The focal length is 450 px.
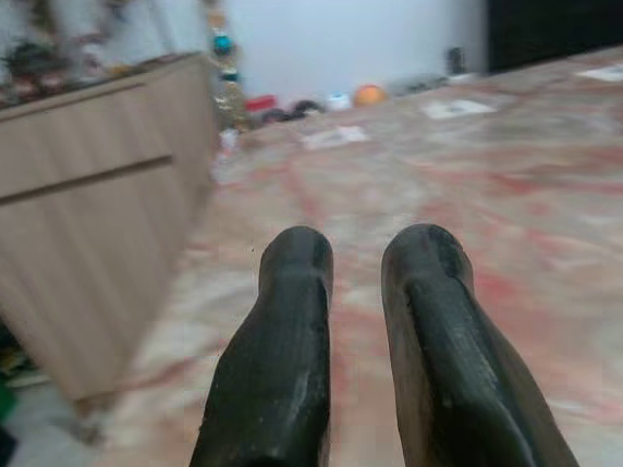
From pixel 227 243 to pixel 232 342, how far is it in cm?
42.8

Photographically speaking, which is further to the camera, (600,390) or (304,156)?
(304,156)

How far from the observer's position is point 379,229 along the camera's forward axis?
43.8 cm

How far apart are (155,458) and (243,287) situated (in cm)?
16.6

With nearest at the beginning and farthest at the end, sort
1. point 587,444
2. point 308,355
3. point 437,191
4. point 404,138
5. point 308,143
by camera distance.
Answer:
1. point 308,355
2. point 587,444
3. point 437,191
4. point 404,138
5. point 308,143

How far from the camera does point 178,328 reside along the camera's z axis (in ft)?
1.209

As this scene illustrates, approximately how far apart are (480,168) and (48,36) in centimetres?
112.4

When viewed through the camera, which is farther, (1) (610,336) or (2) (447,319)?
(1) (610,336)

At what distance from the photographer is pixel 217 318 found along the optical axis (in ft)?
1.208

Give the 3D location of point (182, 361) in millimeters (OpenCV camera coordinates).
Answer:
(-95, 95, 331)

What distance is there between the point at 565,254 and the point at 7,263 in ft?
3.874

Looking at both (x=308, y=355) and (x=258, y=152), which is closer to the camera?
(x=308, y=355)

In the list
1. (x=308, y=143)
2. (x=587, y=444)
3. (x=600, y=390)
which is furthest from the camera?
(x=308, y=143)

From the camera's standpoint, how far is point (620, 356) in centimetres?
24.1

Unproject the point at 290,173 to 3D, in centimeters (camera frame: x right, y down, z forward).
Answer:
(-3.1, -8.8, 65.7)

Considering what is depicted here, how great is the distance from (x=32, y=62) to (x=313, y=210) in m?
0.857

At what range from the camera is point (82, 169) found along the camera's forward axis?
96.5 centimetres

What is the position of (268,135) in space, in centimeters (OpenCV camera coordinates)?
(-8.4, -19.1, 87.4)

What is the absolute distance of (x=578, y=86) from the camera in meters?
0.759

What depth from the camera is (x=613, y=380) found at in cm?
22.9

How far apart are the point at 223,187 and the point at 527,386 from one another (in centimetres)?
63.5

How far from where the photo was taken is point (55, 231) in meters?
1.037

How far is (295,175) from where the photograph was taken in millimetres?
640
